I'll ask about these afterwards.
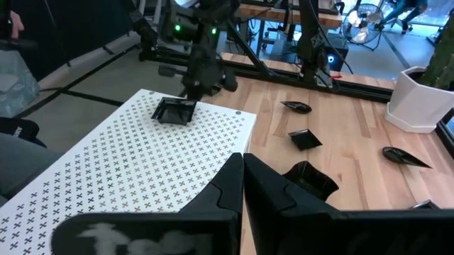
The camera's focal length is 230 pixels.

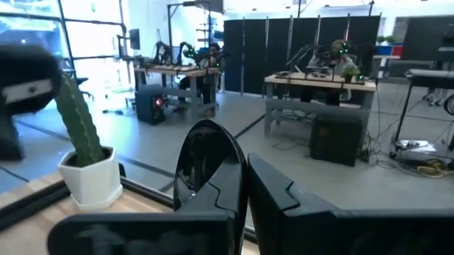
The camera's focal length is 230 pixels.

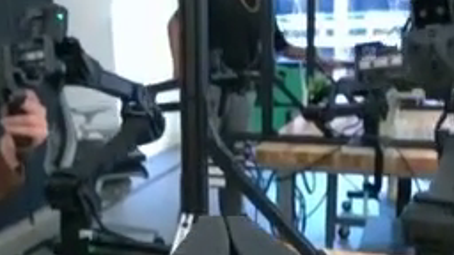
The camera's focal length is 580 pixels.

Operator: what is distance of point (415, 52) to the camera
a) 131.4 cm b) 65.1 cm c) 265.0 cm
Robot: b
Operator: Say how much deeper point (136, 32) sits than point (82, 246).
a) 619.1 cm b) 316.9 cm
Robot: b
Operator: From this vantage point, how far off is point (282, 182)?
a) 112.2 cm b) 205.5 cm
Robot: b
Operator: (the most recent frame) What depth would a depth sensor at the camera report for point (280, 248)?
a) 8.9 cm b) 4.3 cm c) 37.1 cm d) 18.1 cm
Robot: a
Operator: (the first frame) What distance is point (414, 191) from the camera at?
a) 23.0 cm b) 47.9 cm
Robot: b
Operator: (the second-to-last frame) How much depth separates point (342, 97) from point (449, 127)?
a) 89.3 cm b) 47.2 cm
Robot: b
